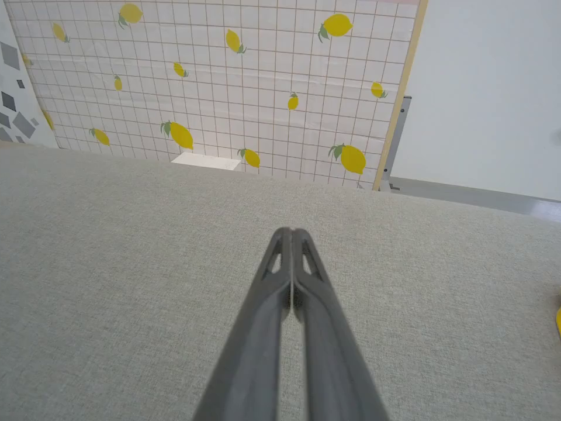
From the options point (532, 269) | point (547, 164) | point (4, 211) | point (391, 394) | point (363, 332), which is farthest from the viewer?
point (547, 164)

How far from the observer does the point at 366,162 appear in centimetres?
90.4

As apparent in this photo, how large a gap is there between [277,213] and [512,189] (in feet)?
3.548

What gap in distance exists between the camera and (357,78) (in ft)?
2.566

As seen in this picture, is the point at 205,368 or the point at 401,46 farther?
the point at 401,46

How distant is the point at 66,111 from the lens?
106.1 cm

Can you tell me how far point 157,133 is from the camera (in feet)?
3.355

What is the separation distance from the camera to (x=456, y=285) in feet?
0.908

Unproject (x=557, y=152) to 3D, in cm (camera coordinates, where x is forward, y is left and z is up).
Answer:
(92.8, -92.1, 19.2)

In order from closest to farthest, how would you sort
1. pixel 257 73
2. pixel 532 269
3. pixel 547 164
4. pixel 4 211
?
pixel 532 269 < pixel 4 211 < pixel 257 73 < pixel 547 164

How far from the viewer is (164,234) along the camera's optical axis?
1.025 ft

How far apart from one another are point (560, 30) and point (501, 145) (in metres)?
0.346

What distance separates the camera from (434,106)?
94.1 centimetres

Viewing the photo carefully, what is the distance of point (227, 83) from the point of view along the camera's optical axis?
2.850 feet

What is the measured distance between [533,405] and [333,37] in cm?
80.5

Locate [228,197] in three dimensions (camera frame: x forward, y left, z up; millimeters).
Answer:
(390, 70, 17)

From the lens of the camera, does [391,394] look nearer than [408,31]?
Yes

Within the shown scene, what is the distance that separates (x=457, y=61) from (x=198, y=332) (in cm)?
103.3

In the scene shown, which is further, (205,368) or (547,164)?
(547,164)

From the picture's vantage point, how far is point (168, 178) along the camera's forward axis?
0.430 metres

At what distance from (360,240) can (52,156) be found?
0.529m

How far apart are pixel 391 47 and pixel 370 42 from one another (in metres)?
0.055

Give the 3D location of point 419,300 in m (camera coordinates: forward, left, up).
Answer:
(0.259, -0.126, -0.081)
